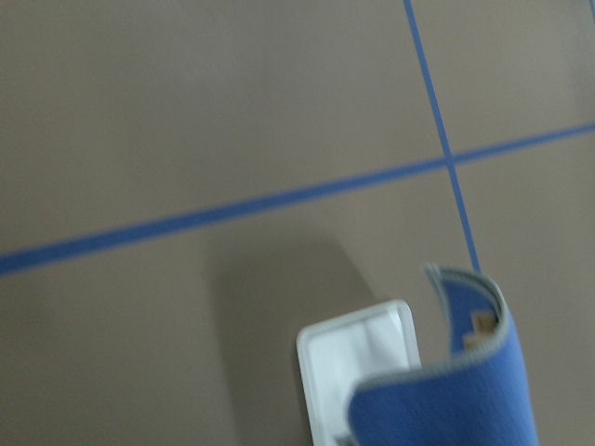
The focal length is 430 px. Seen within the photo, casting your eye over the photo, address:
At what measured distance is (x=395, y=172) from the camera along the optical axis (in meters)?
0.38

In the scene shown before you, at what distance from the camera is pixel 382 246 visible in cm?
36.2

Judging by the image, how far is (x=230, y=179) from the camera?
0.29 metres

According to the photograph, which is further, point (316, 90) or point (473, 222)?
point (473, 222)

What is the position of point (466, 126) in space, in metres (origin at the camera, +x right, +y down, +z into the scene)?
(0.168, -0.099, 0.433)

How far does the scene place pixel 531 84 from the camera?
50.4 centimetres

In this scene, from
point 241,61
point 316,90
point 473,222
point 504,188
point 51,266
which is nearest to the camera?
point 51,266

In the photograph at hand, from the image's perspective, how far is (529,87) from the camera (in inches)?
19.73

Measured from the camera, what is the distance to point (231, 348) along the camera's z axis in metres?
0.28

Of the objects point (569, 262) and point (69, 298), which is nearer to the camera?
point (69, 298)

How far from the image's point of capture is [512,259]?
45.8 cm

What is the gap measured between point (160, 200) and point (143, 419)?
130 mm

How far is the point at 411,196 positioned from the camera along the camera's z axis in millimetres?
384

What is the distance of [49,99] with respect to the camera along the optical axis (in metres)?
0.24

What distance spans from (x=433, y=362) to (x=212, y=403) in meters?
0.20

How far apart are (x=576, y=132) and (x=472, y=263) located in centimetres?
27.8

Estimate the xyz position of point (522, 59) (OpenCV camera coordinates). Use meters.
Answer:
(0.260, -0.192, 0.498)

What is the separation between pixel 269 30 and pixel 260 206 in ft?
0.43

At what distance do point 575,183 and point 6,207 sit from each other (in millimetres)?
596

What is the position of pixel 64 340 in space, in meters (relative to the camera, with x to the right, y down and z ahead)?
(-0.127, 0.062, 0.234)

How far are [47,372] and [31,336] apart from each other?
0.82 inches

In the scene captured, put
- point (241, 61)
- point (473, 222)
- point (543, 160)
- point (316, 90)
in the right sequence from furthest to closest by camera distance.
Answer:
1. point (543, 160)
2. point (473, 222)
3. point (316, 90)
4. point (241, 61)

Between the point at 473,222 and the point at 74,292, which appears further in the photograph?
the point at 473,222
